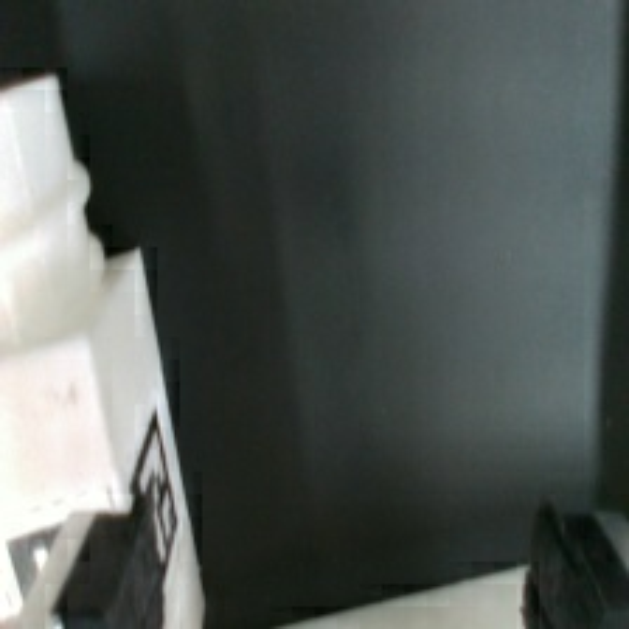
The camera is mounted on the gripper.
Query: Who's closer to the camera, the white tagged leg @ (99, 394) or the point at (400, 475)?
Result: the white tagged leg @ (99, 394)
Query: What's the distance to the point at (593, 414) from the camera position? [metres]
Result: 0.124 m
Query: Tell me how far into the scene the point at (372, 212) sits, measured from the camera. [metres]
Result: 0.110 m
